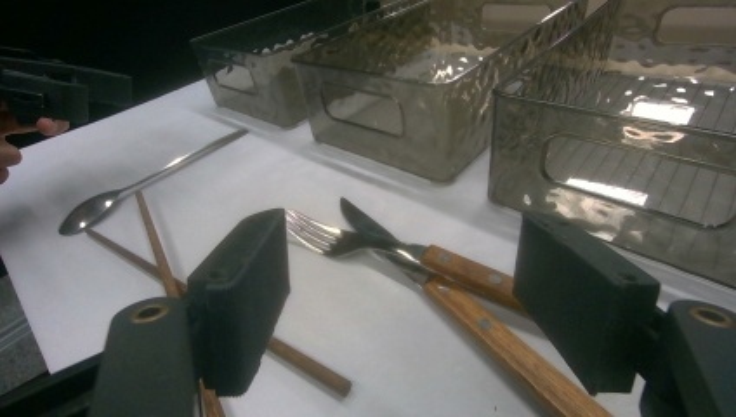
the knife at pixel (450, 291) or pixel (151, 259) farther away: Pixel (151, 259).
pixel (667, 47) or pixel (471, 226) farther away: Pixel (667, 47).
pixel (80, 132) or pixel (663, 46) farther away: Pixel (80, 132).
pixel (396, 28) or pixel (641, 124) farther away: Pixel (396, 28).
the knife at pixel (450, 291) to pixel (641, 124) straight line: 115 mm.
